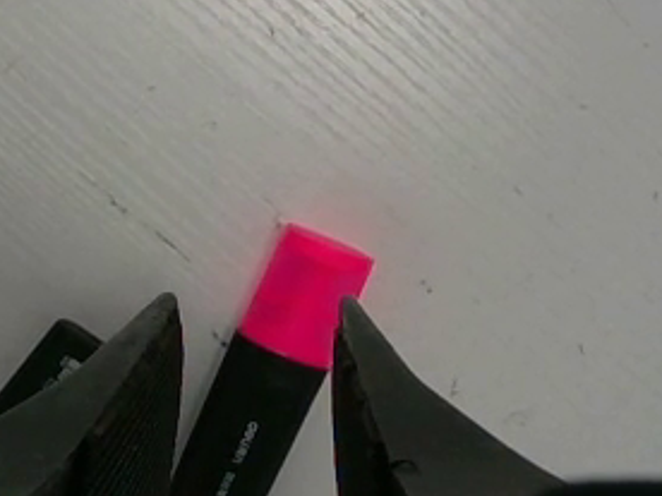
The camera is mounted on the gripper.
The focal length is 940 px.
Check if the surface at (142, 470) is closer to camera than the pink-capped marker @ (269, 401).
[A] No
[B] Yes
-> B
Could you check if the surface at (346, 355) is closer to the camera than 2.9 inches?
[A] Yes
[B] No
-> B
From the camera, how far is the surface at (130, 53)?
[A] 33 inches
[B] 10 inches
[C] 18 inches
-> B
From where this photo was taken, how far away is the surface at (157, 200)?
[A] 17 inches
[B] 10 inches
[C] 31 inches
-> B
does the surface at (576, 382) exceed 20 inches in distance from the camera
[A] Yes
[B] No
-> B
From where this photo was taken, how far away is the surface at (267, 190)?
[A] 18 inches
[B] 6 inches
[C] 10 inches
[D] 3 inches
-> C
